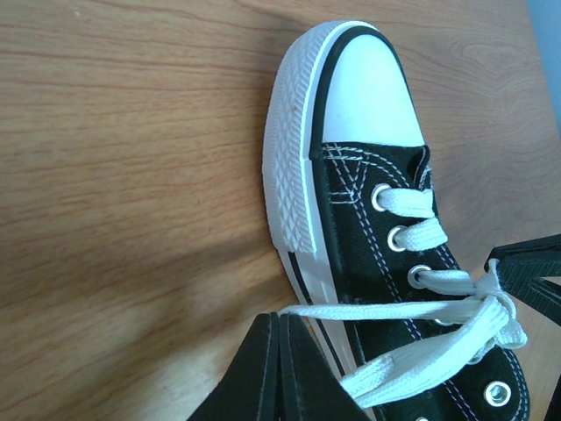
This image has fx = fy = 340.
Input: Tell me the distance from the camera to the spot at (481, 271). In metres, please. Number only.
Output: 0.252
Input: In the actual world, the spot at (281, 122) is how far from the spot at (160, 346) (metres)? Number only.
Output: 0.082
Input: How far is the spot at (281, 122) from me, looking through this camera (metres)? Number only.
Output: 0.120
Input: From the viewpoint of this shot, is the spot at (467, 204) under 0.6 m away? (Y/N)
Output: Y
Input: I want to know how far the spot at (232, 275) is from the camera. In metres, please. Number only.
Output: 0.121
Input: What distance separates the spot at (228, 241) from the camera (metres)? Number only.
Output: 0.122
